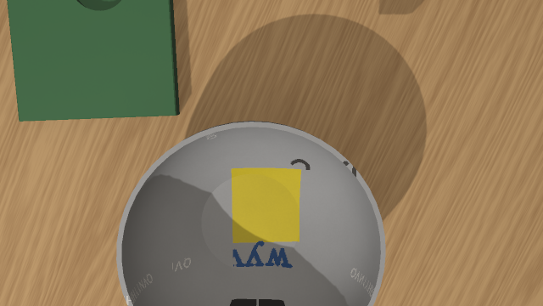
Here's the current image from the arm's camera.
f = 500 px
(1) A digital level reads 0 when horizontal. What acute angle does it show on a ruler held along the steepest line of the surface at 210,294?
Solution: 46 degrees
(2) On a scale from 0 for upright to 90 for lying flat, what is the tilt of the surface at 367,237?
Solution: 11 degrees
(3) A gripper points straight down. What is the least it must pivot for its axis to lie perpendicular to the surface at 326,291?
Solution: 57 degrees
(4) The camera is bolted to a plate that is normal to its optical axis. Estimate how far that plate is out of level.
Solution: 8 degrees
